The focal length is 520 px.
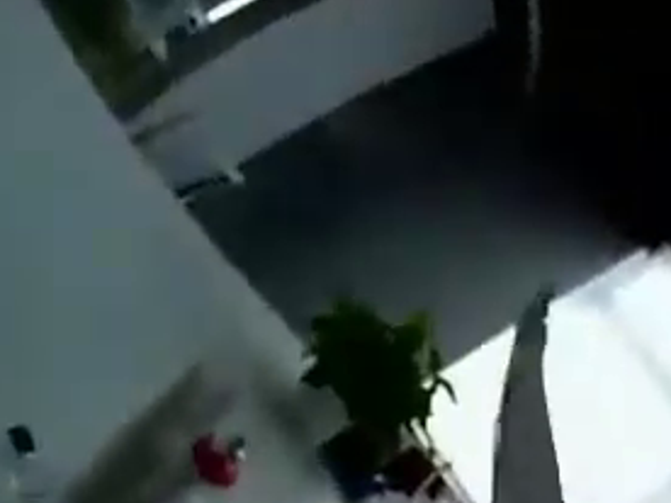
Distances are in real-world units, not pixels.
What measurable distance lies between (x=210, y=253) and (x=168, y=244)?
0.307m

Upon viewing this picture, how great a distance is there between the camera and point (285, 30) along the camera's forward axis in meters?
2.646

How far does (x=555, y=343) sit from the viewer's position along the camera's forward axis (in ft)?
7.991

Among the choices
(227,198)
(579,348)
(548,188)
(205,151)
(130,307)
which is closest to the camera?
(130,307)

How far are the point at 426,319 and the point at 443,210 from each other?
6.628ft

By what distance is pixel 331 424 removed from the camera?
1.105 m

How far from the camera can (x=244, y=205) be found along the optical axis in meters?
3.663

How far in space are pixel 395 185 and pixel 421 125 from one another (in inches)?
23.10

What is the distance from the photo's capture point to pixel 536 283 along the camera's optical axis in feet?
8.772

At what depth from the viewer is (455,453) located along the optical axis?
2.288 m

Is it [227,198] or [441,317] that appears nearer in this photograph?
[441,317]

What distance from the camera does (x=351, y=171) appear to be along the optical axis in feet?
11.565

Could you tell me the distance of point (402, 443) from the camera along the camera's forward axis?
1.080 meters

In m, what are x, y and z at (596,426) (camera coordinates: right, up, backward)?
(1.230, -0.818, -2.108)

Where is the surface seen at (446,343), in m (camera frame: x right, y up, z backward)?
(0.584, -0.487, -2.636)

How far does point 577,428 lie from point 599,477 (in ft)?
0.875

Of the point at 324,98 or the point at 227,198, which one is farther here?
the point at 227,198

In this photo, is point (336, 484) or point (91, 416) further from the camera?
point (336, 484)

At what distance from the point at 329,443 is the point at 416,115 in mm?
2944

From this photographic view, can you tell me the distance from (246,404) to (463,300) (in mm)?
2033

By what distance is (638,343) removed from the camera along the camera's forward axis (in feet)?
7.482

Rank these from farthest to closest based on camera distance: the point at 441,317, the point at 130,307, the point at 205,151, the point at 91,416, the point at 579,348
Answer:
the point at 441,317, the point at 579,348, the point at 205,151, the point at 130,307, the point at 91,416

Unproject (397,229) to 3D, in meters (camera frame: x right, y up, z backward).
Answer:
(0.372, 0.130, -3.141)
